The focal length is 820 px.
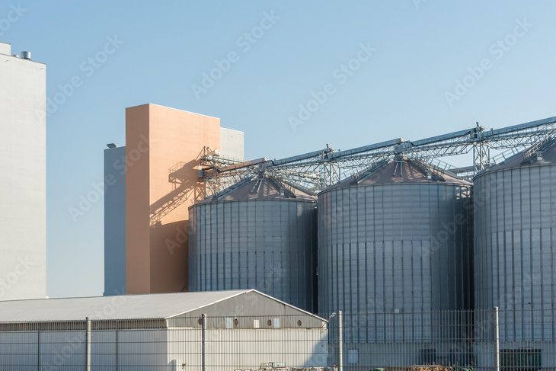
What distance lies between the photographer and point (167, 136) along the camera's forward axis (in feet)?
256

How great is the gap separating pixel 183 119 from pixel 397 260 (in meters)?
28.7

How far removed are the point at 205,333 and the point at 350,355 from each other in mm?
4655

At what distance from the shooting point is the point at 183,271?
78.2 metres

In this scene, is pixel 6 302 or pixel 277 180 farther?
pixel 277 180

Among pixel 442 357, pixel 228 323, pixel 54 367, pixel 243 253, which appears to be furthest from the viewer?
pixel 243 253

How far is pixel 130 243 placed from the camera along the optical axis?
3016 inches

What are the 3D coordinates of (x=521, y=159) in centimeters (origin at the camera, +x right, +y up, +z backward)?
(1722, 183, -5788)

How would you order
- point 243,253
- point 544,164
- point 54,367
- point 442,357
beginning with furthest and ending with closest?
point 243,253 > point 544,164 > point 54,367 > point 442,357

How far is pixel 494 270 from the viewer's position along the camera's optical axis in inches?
2229

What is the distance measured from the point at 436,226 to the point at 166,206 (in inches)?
1084

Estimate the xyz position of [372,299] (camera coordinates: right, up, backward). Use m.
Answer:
(7.12, -8.58, -61.18)

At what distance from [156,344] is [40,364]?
8359mm

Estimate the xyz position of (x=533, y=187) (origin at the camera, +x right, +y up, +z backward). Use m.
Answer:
(17.37, -0.16, -55.55)

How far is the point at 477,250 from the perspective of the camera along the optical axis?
5893 centimetres

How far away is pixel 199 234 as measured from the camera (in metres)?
73.0

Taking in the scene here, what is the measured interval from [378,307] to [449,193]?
10555 mm

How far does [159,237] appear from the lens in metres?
76.4

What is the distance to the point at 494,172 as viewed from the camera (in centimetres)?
5799

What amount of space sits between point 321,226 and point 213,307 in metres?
22.8

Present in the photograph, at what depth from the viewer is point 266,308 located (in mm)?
49691

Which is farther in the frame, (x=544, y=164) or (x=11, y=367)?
(x=544, y=164)

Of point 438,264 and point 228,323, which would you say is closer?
point 228,323
